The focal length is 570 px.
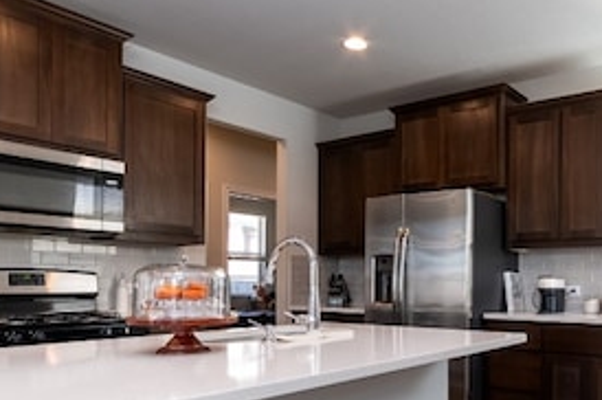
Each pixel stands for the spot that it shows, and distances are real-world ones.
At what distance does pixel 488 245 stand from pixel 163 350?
2.71 meters

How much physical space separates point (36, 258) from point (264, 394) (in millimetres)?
2960

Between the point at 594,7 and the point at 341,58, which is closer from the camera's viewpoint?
the point at 594,7

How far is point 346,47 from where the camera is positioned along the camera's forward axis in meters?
3.99

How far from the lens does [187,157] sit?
4169 mm

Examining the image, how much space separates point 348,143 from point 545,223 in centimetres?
203

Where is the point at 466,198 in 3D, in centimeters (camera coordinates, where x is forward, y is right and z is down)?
(379, 117, -1)

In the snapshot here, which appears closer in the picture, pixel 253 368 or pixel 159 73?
pixel 253 368

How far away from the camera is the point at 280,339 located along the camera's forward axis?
203cm

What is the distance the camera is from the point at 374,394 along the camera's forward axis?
1.97 m

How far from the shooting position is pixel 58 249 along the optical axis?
3865mm

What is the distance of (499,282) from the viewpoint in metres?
3.98

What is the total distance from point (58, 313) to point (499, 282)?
112 inches

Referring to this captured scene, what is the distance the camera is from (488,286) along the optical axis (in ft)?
12.6

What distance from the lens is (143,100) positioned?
4.01 metres

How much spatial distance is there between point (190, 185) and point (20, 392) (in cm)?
300

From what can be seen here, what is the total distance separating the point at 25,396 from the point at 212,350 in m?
0.72

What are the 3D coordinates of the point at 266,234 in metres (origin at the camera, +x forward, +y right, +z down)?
(7.32, -0.33, 0.46)

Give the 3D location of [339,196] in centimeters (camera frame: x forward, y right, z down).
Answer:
(521, 40, -1)

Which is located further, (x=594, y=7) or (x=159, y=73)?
(x=159, y=73)

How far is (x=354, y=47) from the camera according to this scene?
3974 millimetres

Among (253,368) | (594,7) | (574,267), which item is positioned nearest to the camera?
(253,368)

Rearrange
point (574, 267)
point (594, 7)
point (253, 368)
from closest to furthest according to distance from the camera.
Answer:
point (253, 368) < point (594, 7) < point (574, 267)
